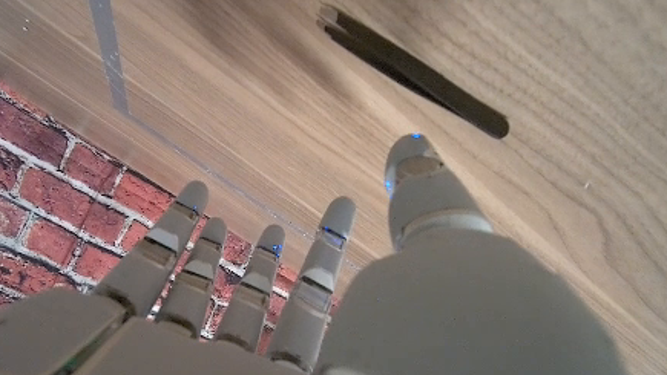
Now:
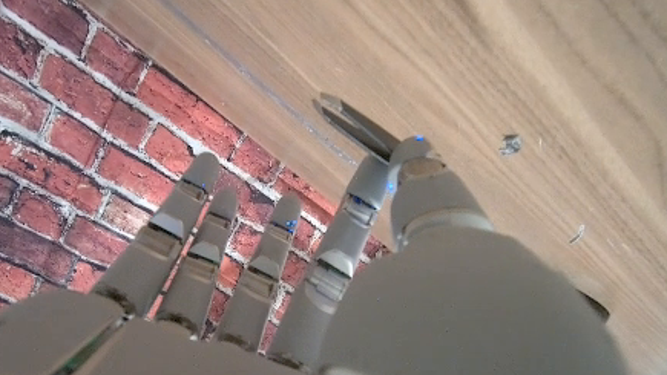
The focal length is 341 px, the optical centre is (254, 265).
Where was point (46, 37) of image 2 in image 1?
[27, 153]
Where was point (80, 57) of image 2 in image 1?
[59, 168]
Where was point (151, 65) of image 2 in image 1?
[125, 170]
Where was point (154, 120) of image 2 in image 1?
[129, 217]
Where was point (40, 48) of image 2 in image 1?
[21, 163]
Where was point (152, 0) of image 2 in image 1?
[126, 121]
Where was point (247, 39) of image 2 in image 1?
[211, 147]
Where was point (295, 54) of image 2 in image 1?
[252, 158]
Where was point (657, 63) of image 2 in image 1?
[524, 156]
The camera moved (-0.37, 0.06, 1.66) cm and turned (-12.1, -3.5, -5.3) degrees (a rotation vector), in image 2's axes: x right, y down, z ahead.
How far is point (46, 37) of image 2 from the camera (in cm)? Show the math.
In image 1: (27, 153)
Lens distortion: small, but non-square pixels can throw off triangulation
Depth ≈ 53.4 cm
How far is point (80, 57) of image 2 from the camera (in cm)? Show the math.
In image 1: (59, 168)
Lens distortion: small, but non-square pixels can throw off triangulation
Depth ≈ 55.6 cm
